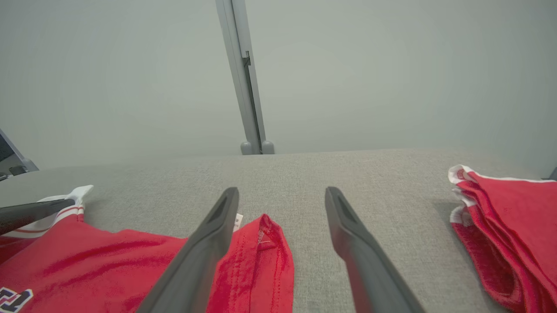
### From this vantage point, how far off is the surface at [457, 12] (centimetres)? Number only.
46.7

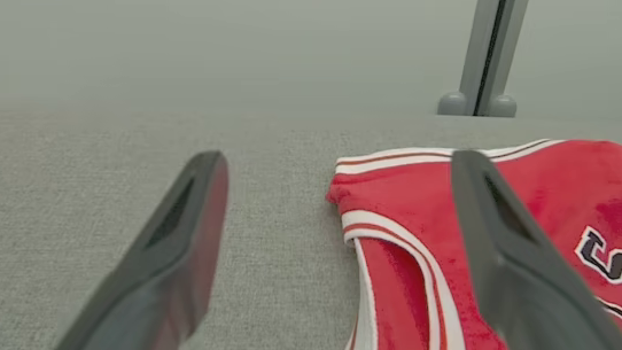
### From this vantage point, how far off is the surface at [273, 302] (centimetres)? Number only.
27.4

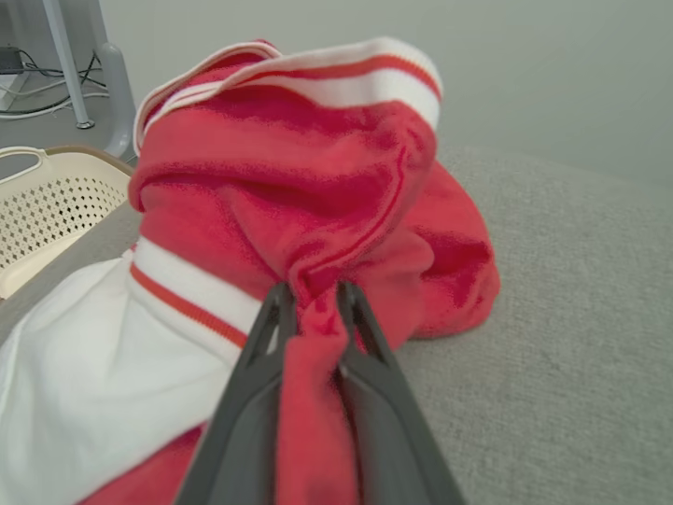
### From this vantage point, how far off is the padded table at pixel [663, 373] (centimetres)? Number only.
17.7

